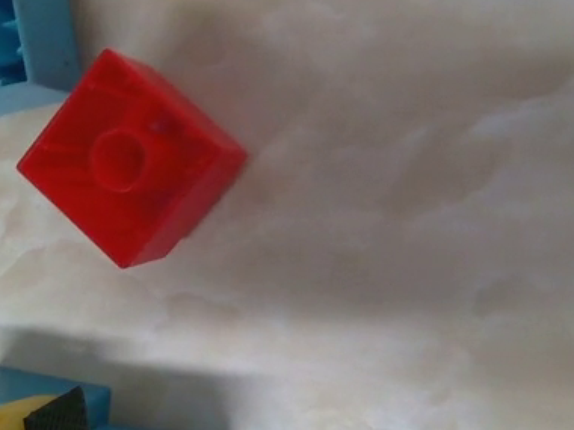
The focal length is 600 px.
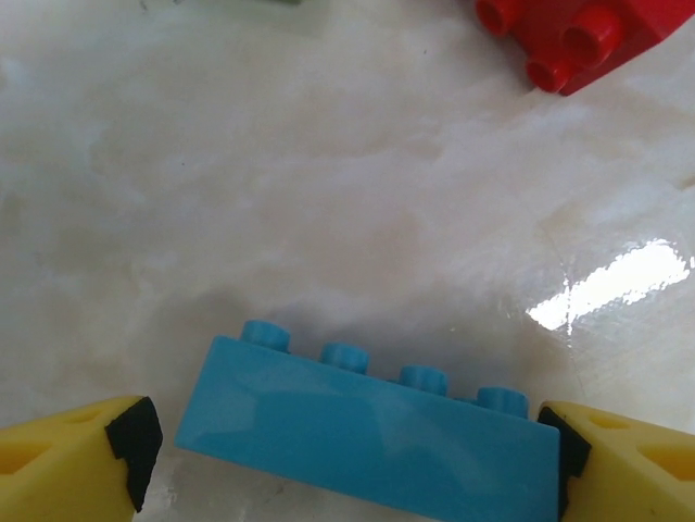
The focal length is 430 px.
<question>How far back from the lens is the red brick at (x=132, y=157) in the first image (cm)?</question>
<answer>It's 12.4 cm away.</answer>
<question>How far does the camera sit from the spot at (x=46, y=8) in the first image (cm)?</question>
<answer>It's roughly 13.4 cm from the lens.</answer>
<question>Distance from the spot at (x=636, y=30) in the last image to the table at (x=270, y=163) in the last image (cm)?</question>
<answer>Just about 7.2 cm.</answer>
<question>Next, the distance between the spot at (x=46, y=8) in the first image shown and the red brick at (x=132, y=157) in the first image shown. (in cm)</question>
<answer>Close to 4.1 cm.</answer>
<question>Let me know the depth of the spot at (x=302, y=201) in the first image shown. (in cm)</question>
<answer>13.6 cm from the camera.</answer>
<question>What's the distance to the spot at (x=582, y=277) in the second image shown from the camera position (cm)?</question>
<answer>The spot at (x=582, y=277) in the second image shown sits about 9.8 cm away.</answer>
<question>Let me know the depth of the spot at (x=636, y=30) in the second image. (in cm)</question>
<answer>6.7 cm or so.</answer>
